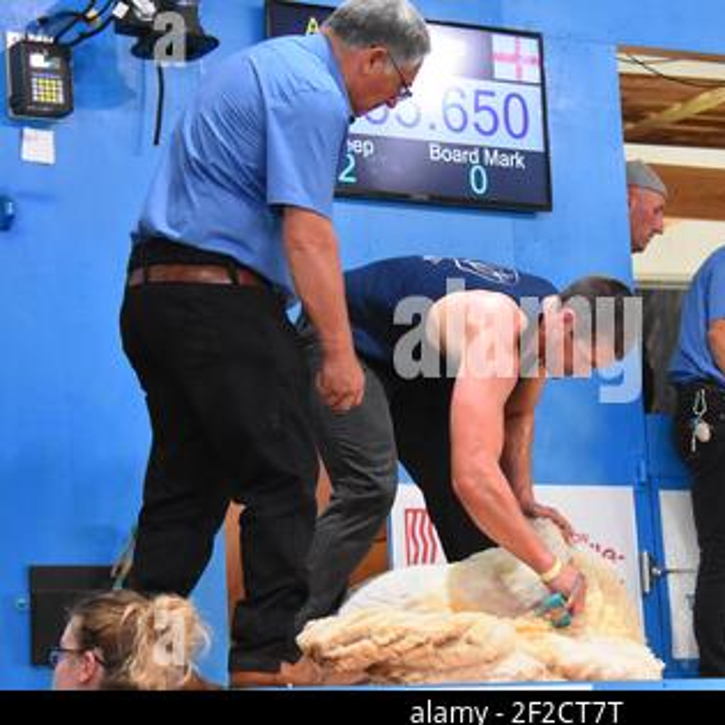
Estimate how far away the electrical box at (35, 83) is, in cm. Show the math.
Opposite edges: (40, 39), (40, 119)
Real span ≈ 24.5 cm
Apparent span = 119 − 39 = 80 px
Focal length ≈ 1980 px
Depth = focal length × real span ÷ apparent span = 1980 × 24.5 ÷ 80 = 606.4 cm
